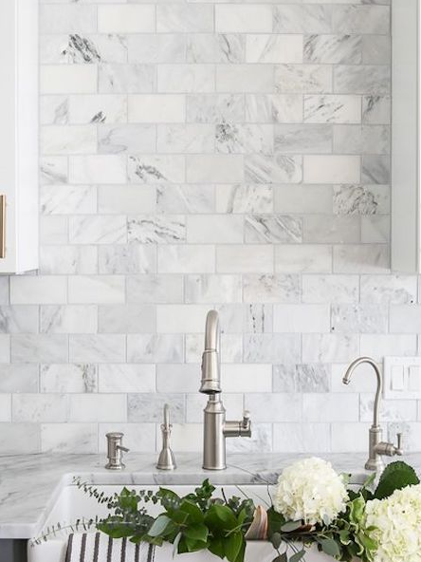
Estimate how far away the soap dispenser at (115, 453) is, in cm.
218.6
